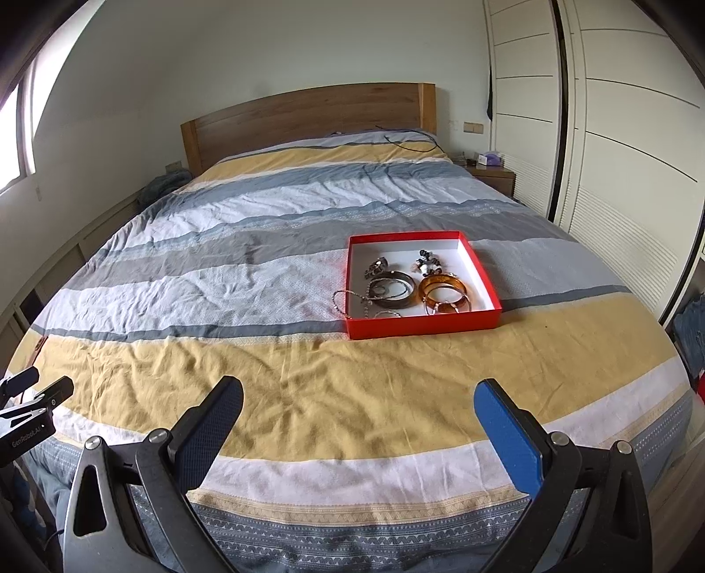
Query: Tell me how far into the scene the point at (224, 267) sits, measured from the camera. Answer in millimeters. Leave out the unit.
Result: 512
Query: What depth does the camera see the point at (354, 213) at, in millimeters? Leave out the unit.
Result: 670
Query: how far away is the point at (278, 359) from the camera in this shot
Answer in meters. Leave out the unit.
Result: 0.333
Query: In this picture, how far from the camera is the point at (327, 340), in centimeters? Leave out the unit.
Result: 35.3
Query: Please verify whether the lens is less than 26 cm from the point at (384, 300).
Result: No.
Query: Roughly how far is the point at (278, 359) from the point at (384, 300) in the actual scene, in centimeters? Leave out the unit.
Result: 16.9
